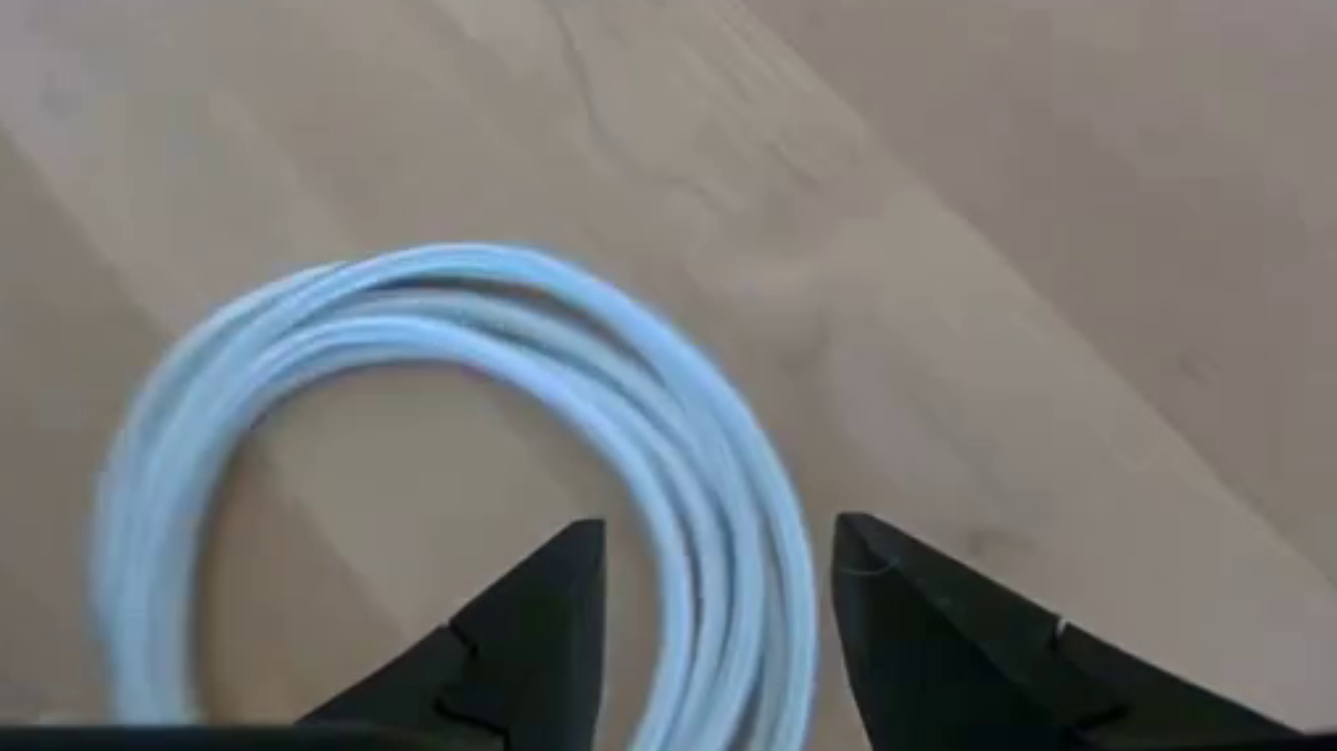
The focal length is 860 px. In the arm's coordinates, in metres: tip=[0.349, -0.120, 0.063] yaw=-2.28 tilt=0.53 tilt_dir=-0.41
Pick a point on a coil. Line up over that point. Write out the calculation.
Coil: at (449, 465)
Going straight down, the gripper lands at: (739, 542)
Error right in the image ≈ -0.062 m
Error up in the image ≈ 0.015 m
Image right, in the arm's axes = (cos(yaw), sin(yaw)) = (cos(-2.28), sin(-2.28)) = (-0.651, -0.759)
Image up, in the arm's axes = (-sin(yaw), cos(yaw)) = (0.759, -0.651)
Move = error right * image right + error up * image up = -0.062 * (-0.651, -0.759) + 0.015 * (0.759, -0.651) = (0.052, 0.037) m
Goal = tip + move = (0.349, -0.120) + (0.052, 0.037) = (0.401, -0.083) m
Length of the move = sqrt(0.052^2 + 0.037^2) = 0.064 m
Lined up to begin with (within 0.02 m)? 0.064 >= 0.02, so no
